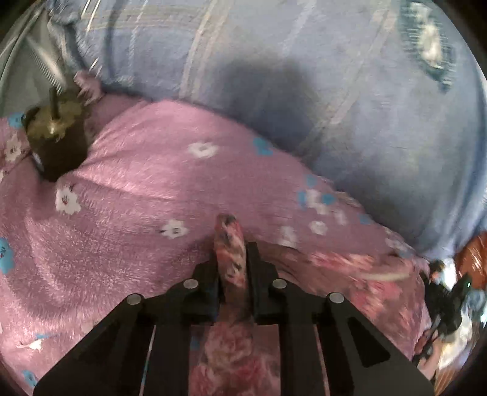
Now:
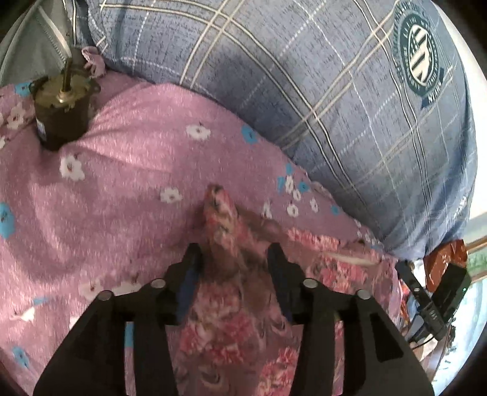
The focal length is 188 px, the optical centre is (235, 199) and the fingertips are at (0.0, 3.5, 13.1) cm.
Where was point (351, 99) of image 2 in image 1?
[367, 94]
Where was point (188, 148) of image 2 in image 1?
[191, 169]
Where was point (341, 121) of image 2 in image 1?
[361, 120]
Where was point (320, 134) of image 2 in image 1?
[339, 137]
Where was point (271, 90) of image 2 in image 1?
[280, 95]
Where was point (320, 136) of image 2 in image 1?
[339, 140]
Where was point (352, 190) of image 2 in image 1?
[380, 194]
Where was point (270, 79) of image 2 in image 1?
[275, 82]
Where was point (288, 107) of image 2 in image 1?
[300, 111]
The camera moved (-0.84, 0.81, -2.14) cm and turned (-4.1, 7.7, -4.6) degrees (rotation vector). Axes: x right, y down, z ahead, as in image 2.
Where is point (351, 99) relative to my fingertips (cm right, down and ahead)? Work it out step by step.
Same point in image 1: (367, 94)
Lens distortion: too large to triangulate
Depth ~ 18.0 cm
Right of the camera ~ 14.7 cm
Down from the camera ~ -12.7 cm
Offset = (right, down, depth) - fingertips = (14.7, -12.7, 18.0) - (0.0, 3.5, 13.1) = (14.7, -16.2, 4.9) cm
If I closed now, would that point be between the fingertips? no
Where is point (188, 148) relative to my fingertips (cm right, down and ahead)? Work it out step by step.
Same point in image 1: (191, 169)
Lens distortion: small
Corrected for the turn = (191, 169) rotated by (4.1, -7.7, 4.6) degrees = (166, 149)
Parallax in x = 166 - 188 = -22 px
Pixels from centre = 166 - 235 = -69 px
Depth = (focal length * move right - pixels from centre * move ahead) / parallax = (188 * (-0.84) - (-69) * (-2.14)) / (-22) = (-157.92 - 147.66) / (-22) = -305.58 / (-22) = 13.9 cm
Right of the camera ~ -3.7 cm
Down from the camera ~ -4.0 cm
Offset = (right, down, depth) - fingertips = (-3.7, -4.0, 13.9) - (0.0, 3.5, 13.1) = (-3.7, -7.5, 0.8) cm
If I closed now, would that point be between the fingertips? no
